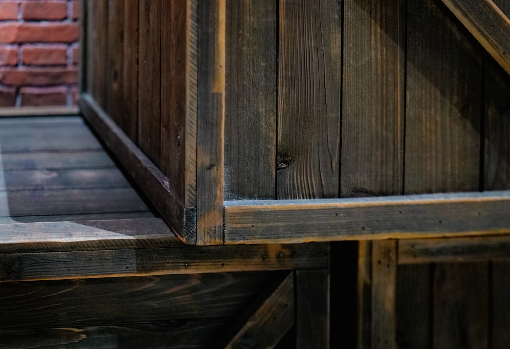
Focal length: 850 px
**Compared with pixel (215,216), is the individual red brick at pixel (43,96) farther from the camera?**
yes

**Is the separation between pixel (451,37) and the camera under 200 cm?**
no

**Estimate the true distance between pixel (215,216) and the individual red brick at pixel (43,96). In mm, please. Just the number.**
1773

